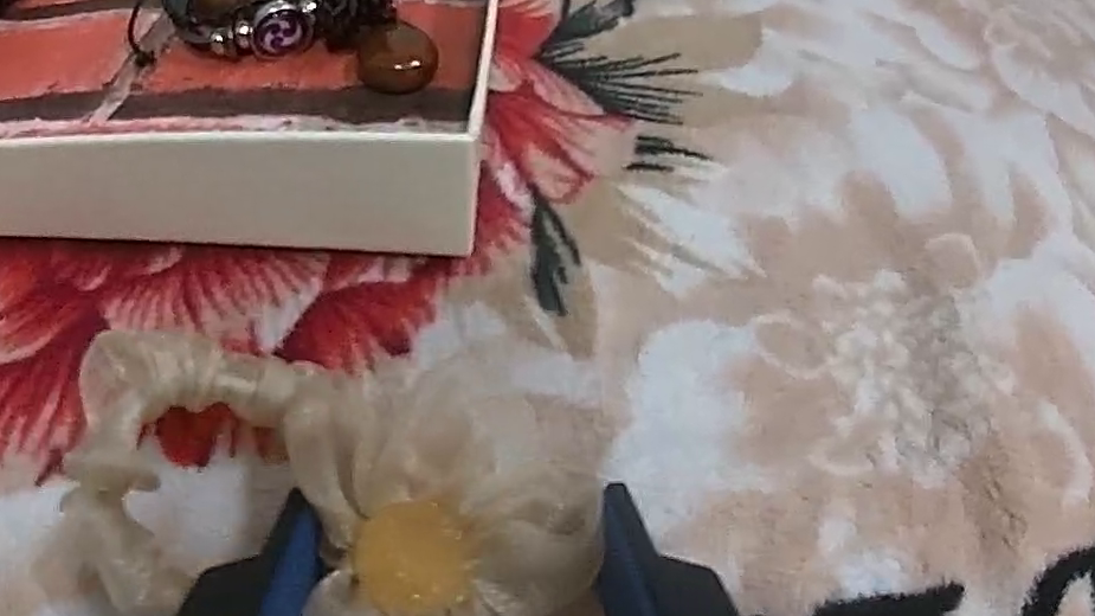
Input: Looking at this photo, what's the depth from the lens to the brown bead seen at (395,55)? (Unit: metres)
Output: around 0.204 metres
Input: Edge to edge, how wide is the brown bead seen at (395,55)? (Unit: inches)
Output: around 0.9 inches
